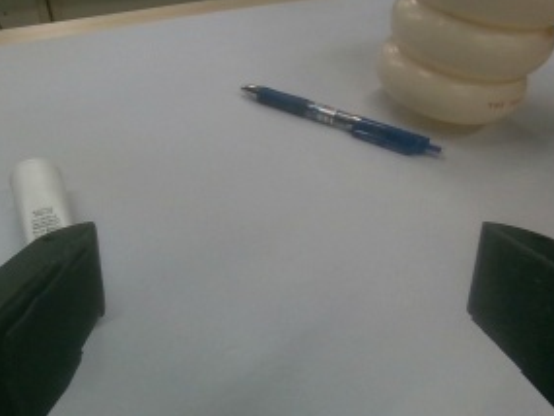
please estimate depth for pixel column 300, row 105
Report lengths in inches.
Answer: Approximately 11.8 inches
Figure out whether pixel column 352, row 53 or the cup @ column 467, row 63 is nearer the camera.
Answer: The cup @ column 467, row 63
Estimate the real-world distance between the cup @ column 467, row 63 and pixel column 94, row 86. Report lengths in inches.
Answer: Approximately 10.1 inches
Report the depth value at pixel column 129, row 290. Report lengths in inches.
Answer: Approximately 7.0 inches
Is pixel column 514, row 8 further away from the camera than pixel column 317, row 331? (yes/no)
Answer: Yes
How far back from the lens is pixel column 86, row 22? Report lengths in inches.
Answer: Approximately 17.8 inches
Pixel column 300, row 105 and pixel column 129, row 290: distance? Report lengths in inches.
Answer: Approximately 7.2 inches
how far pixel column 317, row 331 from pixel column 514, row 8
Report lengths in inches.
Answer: Approximately 8.1 inches
